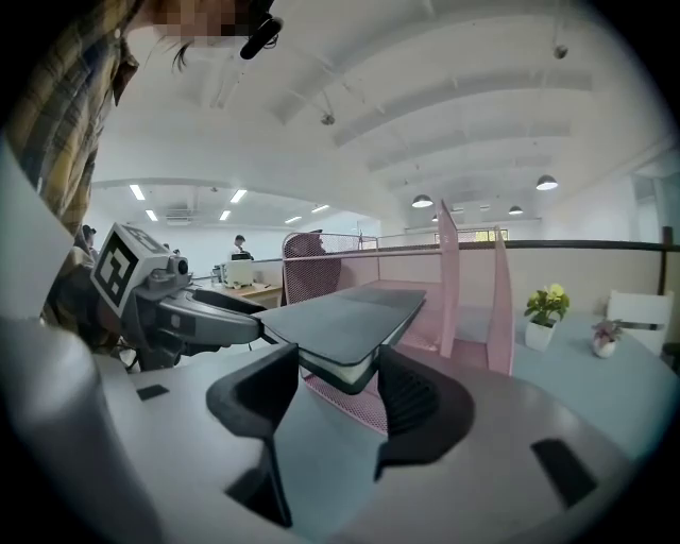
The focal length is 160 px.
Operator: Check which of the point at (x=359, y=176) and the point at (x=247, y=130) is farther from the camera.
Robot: The point at (x=359, y=176)
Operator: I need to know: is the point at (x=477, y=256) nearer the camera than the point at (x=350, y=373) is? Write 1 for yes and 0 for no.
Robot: 0
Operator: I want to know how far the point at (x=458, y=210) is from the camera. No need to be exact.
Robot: 4.7 m
